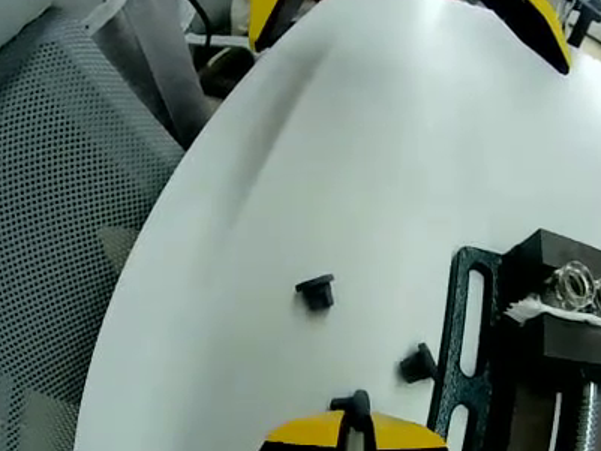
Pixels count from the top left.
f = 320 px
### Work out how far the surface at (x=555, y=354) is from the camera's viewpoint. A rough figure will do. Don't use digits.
Three inches

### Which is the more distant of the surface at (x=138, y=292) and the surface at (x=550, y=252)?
The surface at (x=138, y=292)

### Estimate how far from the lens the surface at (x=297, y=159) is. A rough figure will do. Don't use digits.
Eight inches

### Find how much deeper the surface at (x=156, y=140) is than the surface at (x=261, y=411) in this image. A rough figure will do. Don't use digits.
Three inches

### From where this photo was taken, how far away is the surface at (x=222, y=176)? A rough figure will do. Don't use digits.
Eight inches

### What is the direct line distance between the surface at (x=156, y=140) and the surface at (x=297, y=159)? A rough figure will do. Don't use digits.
Four inches

